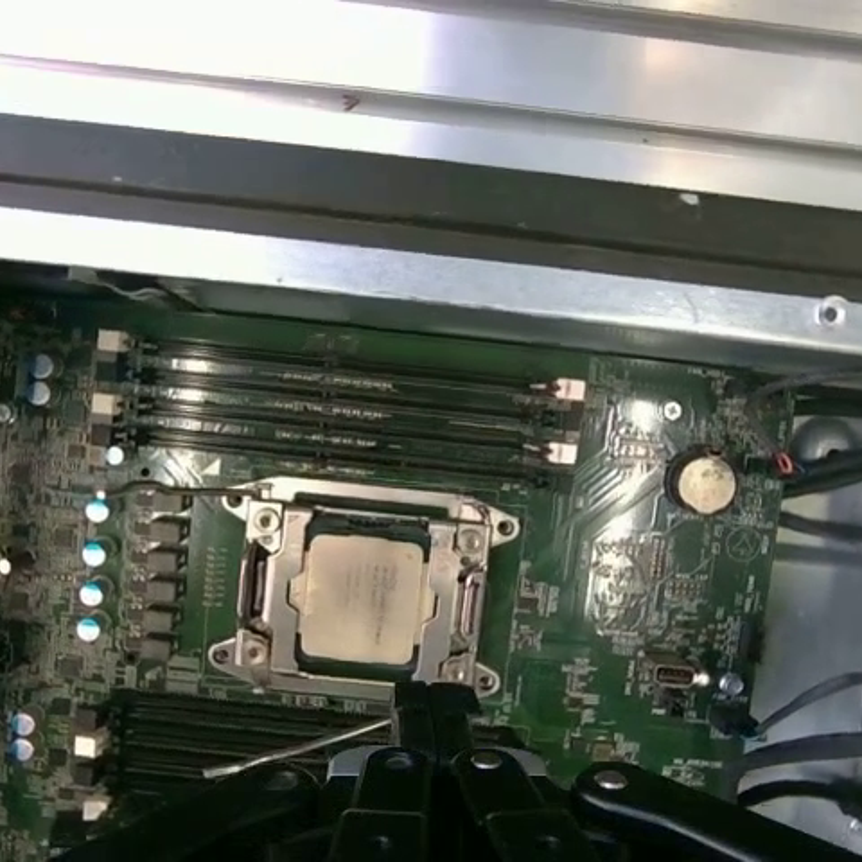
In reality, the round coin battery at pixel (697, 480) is 2.5 cm wide.
